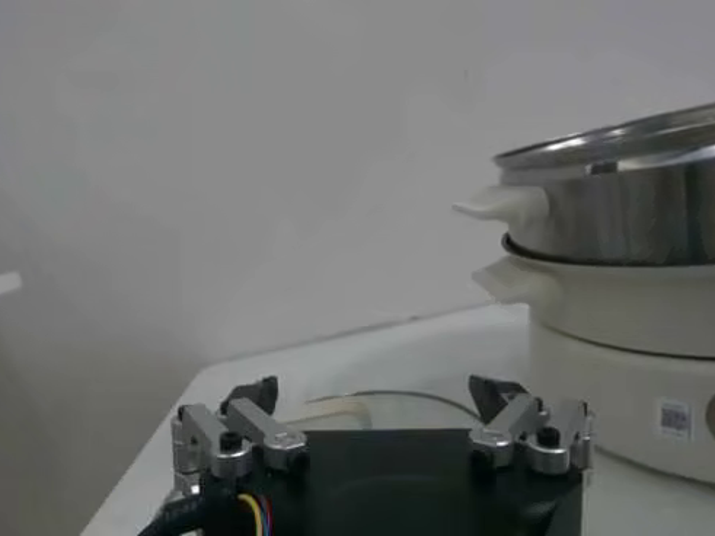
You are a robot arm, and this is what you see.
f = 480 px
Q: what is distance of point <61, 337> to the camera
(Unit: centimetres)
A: 71.5 centimetres.
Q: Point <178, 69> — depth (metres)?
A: 0.640 metres.
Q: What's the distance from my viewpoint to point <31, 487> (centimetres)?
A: 77.0 centimetres.
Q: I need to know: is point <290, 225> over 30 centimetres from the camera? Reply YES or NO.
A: YES.
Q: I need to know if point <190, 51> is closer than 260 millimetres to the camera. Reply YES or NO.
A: NO.
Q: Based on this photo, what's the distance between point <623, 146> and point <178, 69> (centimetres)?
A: 57.3 centimetres.
